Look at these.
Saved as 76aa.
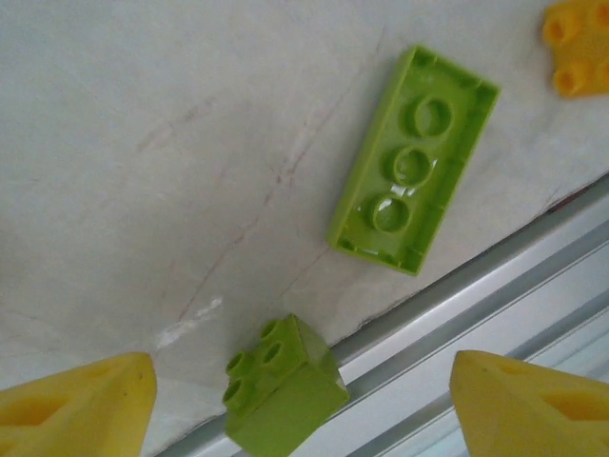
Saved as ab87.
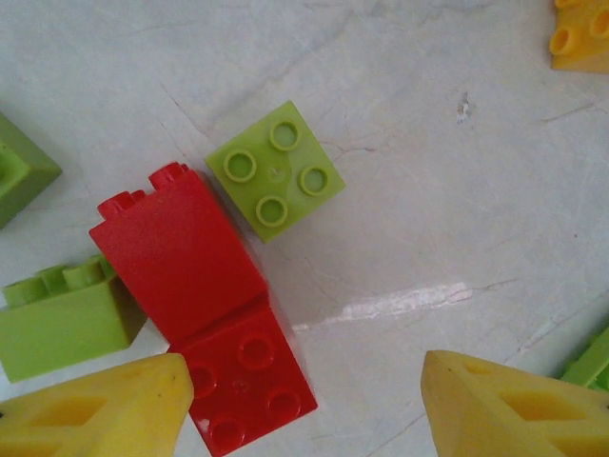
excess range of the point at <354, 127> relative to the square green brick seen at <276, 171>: 2 centimeters.
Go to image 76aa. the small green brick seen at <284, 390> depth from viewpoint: 10 centimeters.
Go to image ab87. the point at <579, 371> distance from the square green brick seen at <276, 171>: 15 centimeters.
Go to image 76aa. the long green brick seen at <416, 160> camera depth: 12 centimeters.
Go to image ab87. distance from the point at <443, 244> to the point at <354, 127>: 6 centimeters.
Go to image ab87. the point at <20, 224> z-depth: 12 centimeters.
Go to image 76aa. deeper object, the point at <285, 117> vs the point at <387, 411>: The point at <387, 411>.
